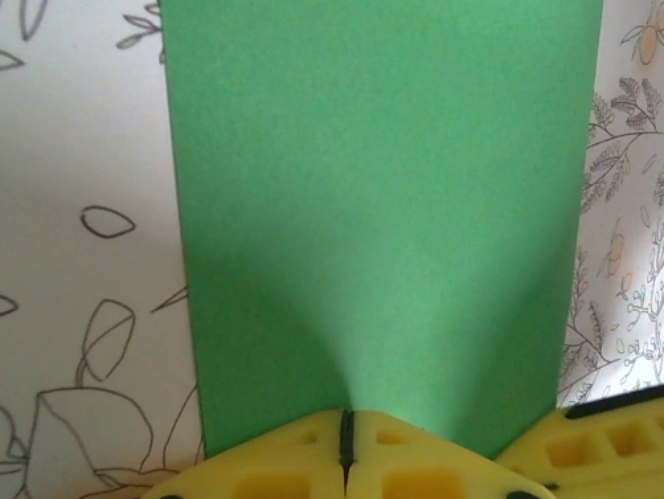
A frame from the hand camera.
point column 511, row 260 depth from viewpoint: 4.7 inches
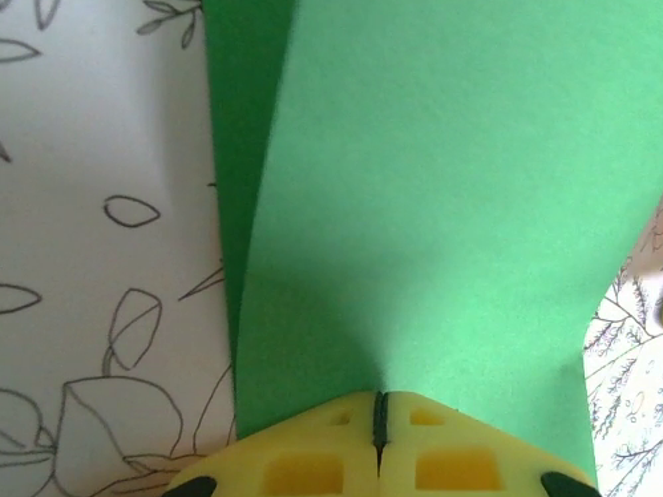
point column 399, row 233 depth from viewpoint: 3.3 inches
